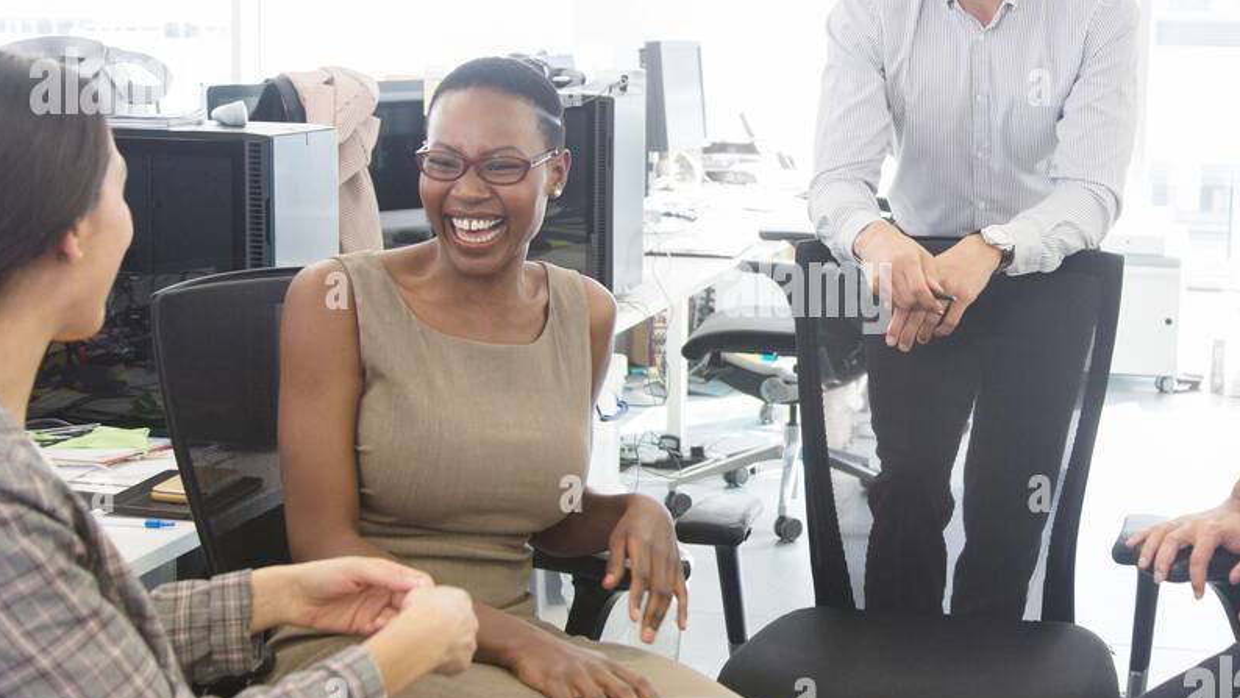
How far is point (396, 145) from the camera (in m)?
3.955
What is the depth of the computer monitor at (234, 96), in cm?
443.0
